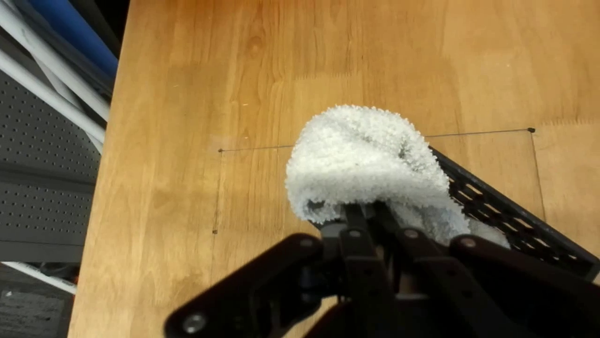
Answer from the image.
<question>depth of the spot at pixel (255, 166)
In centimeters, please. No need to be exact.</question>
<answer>Approx. 36 cm</answer>
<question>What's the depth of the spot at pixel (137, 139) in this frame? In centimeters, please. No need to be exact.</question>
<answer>Approx. 40 cm</answer>
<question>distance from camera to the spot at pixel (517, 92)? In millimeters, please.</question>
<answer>Approx. 330 mm</answer>
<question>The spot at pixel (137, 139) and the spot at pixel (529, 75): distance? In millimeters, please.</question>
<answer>Approx. 417 mm</answer>
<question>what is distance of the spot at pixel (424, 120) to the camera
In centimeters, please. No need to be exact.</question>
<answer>Approx. 34 cm</answer>
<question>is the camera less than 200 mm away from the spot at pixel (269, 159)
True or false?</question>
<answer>False</answer>
